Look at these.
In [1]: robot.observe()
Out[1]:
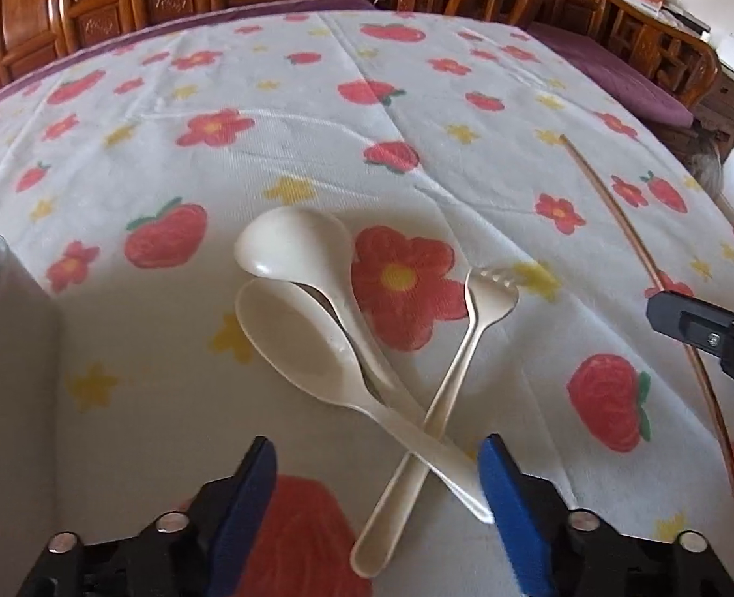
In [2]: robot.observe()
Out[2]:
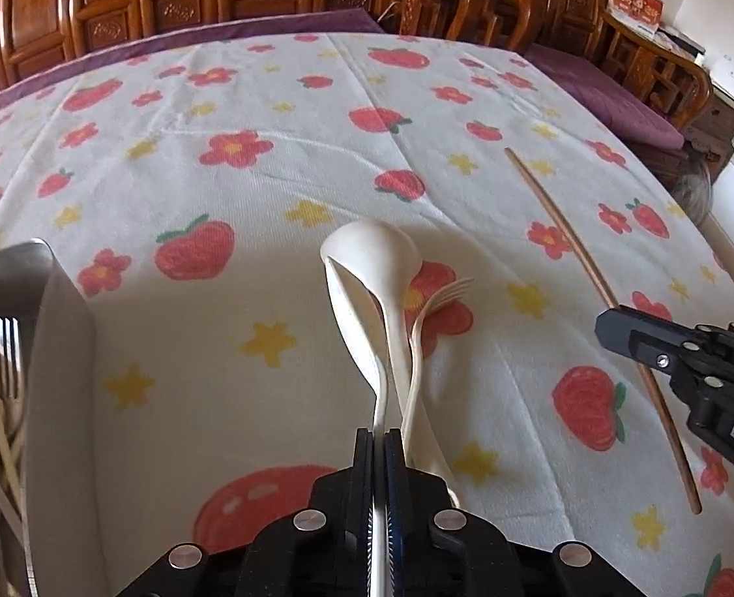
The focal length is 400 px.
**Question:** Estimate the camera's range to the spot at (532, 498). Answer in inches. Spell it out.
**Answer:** Six inches.

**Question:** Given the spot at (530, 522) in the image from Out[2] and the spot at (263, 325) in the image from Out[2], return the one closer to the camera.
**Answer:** The spot at (530, 522) in the image from Out[2].

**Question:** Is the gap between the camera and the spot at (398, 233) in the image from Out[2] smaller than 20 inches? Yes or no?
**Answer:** Yes.

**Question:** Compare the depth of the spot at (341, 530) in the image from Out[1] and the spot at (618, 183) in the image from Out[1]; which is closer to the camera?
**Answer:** The spot at (341, 530) in the image from Out[1].

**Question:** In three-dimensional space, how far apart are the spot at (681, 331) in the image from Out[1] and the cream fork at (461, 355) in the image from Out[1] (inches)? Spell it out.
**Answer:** Four inches.

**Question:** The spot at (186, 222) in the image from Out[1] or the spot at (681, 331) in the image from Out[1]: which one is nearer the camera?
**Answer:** The spot at (681, 331) in the image from Out[1].

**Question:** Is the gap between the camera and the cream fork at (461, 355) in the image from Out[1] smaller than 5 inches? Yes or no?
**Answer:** No.

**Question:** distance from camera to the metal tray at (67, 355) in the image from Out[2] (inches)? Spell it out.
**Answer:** Five inches.

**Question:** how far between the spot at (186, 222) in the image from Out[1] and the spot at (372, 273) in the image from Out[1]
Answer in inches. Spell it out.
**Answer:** Four inches.

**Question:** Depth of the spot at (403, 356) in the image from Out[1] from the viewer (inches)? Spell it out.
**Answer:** Six inches.

